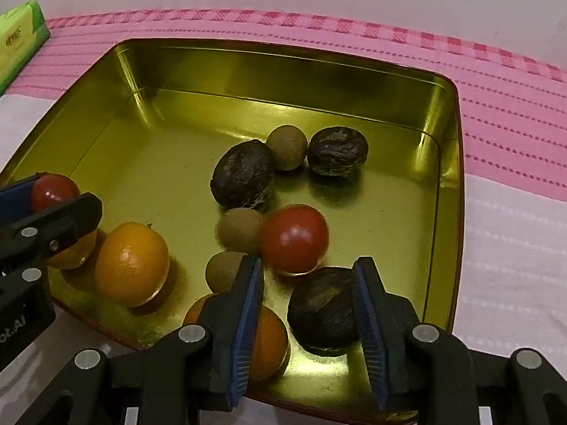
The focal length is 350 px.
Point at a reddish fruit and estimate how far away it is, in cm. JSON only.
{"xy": [296, 233], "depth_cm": 14.5}
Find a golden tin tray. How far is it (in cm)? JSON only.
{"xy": [140, 132], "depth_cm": 22.8}
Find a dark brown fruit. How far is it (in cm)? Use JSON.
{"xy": [242, 177], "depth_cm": 16.9}
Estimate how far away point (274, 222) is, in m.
0.150
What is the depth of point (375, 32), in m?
0.295
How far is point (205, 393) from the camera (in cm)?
6.3
